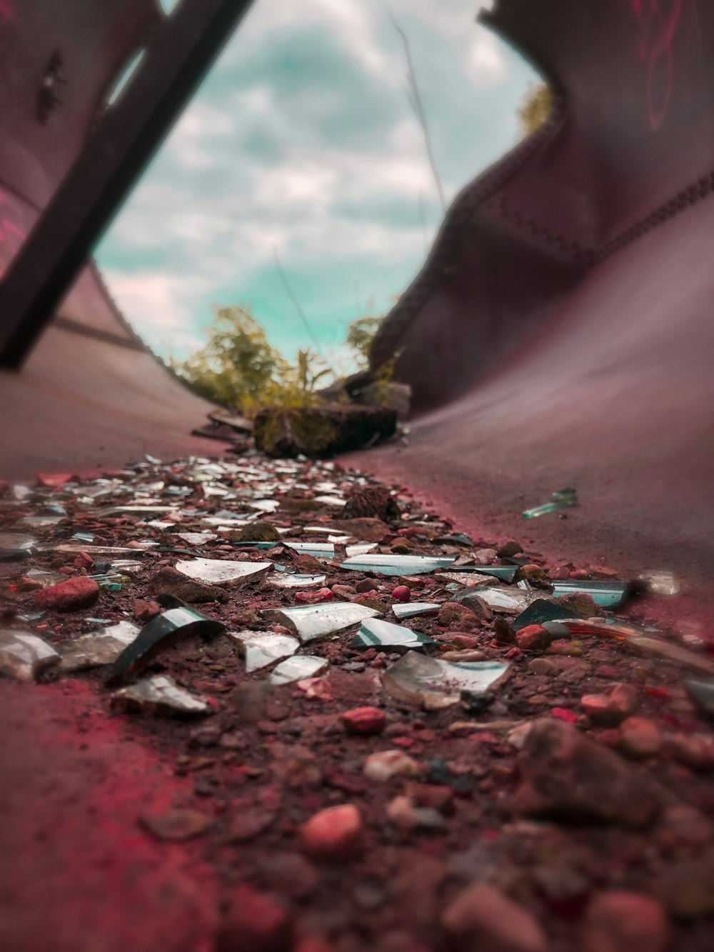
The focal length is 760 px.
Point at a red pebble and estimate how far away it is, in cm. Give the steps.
Position in the image: (68, 595)
Edges: (34, 600), (98, 589)
Size in pixels = √((98 - 34)² + (600 - 589)²) = 65 px
True size ≈ 3.5 cm
Distance from the camera = focal length × true size / size in pixels = 760 × 3.5 / 65 = 40.9 cm
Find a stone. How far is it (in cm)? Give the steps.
Position in the image: (581, 780)
Edges: (520, 754), (657, 813)
Size in pixels = √((657 - 520)² + (813 - 754)²) = 149 px
True size ≈ 4.8 cm
Distance from the camera = focal length × true size / size in pixels = 760 × 4.8 / 149 = 24.5 cm
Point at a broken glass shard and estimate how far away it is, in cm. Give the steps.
Position in the image: (440, 680)
Edges: (382, 683), (508, 675)
Size in pixels = √((508 - 382)² + (683 - 675)²) = 126 px
True size ≈ 5.7 cm
Distance from the camera = focal length × true size / size in pixels = 760 × 5.7 / 126 = 34.4 cm
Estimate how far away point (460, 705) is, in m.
0.327
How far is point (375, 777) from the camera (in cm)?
27.6
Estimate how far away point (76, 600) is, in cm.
41.4
